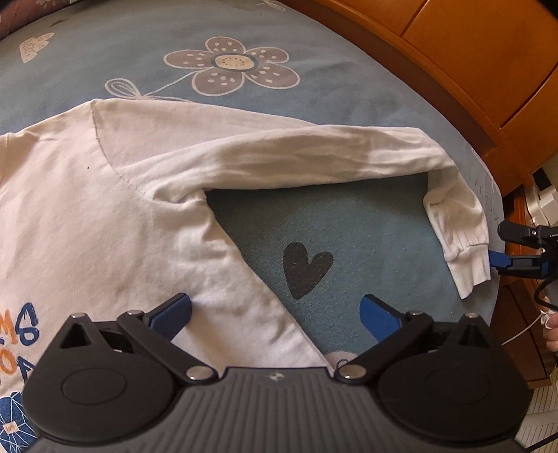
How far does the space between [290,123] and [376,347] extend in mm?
205

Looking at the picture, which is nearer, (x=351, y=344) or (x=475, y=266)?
(x=351, y=344)

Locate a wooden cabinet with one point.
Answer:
(519, 311)

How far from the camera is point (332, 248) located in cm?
18.7

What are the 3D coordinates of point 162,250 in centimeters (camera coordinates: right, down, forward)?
(-6.9, 0.9, 14.6)

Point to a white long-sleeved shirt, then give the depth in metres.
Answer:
(87, 216), 0.137 metres

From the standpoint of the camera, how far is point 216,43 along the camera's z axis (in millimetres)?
273

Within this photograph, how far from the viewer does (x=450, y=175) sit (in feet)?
0.714

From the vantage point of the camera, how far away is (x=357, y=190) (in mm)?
217

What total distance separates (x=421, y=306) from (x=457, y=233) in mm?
100

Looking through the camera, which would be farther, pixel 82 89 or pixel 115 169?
pixel 82 89

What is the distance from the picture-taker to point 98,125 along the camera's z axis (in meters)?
0.164

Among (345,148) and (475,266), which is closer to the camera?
(345,148)

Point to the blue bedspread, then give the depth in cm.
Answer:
(348, 223), 20.0 cm

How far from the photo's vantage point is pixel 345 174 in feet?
0.658

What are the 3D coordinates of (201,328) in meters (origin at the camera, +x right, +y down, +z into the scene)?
(-0.043, 0.053, 0.137)

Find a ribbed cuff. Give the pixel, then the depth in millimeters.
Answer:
[468,265], 220 millimeters

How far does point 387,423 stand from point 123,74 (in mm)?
330

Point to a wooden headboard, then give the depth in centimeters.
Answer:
(453, 62), 31.5 centimeters

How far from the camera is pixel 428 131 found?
326 millimetres

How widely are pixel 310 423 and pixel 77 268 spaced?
15.3 centimetres

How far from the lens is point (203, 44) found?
0.265 metres
